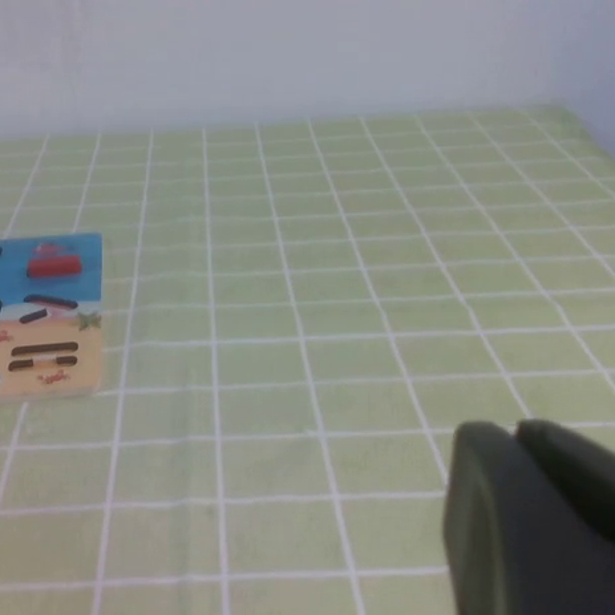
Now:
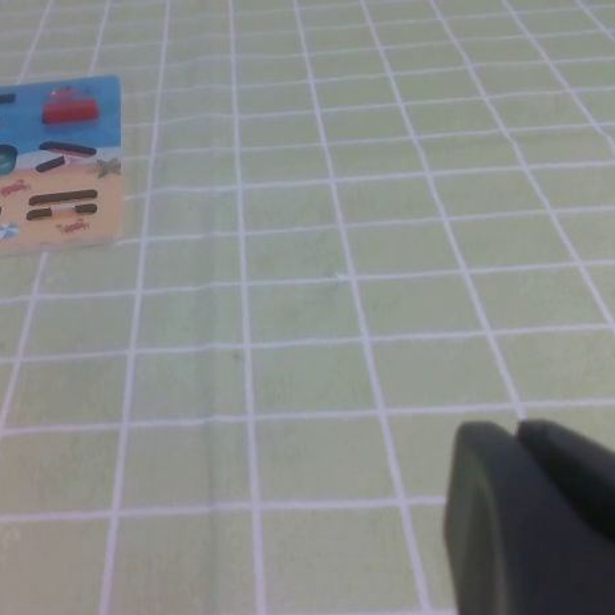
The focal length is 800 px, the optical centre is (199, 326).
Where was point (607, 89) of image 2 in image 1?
[553, 259]
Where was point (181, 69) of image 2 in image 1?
[159, 228]
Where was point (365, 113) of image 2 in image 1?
[331, 275]
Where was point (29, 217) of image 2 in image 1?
[11, 367]
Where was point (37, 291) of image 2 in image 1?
[16, 442]
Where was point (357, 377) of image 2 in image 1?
[328, 536]
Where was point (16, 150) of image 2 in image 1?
[1, 302]
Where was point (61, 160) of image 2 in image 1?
[44, 312]
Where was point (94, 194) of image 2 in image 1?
[75, 346]
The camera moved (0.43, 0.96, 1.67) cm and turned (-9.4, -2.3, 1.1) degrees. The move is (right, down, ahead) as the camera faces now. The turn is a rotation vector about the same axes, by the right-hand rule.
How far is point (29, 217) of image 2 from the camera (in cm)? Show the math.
Same point in image 1: (11, 367)
Lens distortion: small
Without the rotation = (11, 367) rotated by (9.4, 2.3, -1.1) degrees = (43, 239)
Parallax in y = 239 - 217 = 22 px
Pixels from centre = 239 - 326 = -87 px
Depth = (focal length * move down - pixels from centre * move ahead) / parallax = (800 * 0.96 - (-87) * 1.67) / 22 = (768 - (-145.29)) / 22 = 913.29 / 22 = 41.5 cm
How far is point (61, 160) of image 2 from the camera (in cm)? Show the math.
Same point in image 1: (44, 312)
Lens distortion: small
Without the rotation = (44, 312) rotated by (9.4, 2.3, -1.1) degrees = (73, 182)
Parallax in y = 182 - 160 = 22 px
Pixels from centre = 182 - 326 = -144 px
Depth = (focal length * move down - pixels from centre * move ahead) / parallax = (800 * 0.96 - (-144) * 1.67) / 22 = (768 - (-240.48)) / 22 = 1008.48 / 22 = 45.8 cm
